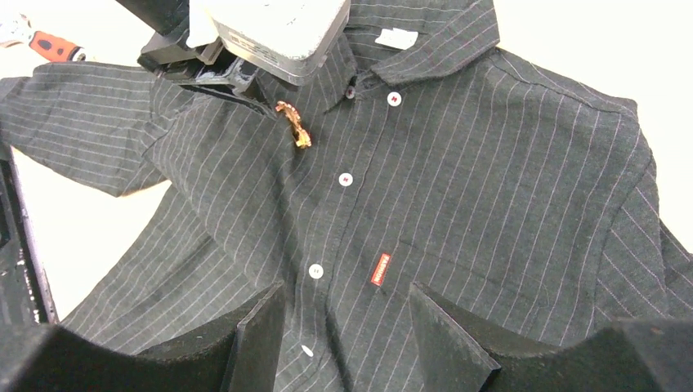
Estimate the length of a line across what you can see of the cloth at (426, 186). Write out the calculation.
Real span ≈ 45.9 cm
Edges: (129, 249), (646, 141)
Span in the image = sqrt((646 - 129)^2 + (249 - 141)^2) = 528 px
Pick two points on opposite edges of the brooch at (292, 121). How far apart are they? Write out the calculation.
Real span ≈ 4.4 cm
Edges: (281, 101), (307, 147)
Span in the image = sqrt((307 - 281)^2 + (147 - 101)^2) = 53 px
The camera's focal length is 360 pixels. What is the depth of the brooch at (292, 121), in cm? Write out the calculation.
Distance = focal length * real span / span in the image = 360 * 4.4 / 53 = 29.9 cm
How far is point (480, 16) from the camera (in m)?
0.284
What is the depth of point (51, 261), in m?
0.418
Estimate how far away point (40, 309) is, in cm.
40.6
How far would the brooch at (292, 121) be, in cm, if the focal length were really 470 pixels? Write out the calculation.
Distance = focal length * real span / span in the image = 470 * 4.4 / 53 = 39.0 cm
